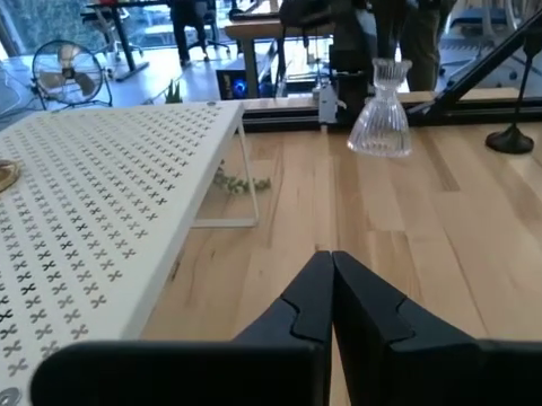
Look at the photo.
- camera distance: the surface at (506, 226) less than the surface at (351, 298)?
- Nope
- Given 0.2 m, is the table at (421, 254) nearer the camera than that?
- Nope
- How far does the surface at (151, 79) lie from the point of view of this shot?
- In camera coordinates, the surface at (151, 79) has a depth of 3.738 m.
- Is the surface at (326, 227) or is the surface at (38, 141) the farther one from the camera?
- Of the surface at (326, 227) and the surface at (38, 141), the camera is farther from the surface at (326, 227).
- From this vantage point, how far off is the surface at (351, 88)?
- The surface at (351, 88) has a depth from the camera of 0.629 m.
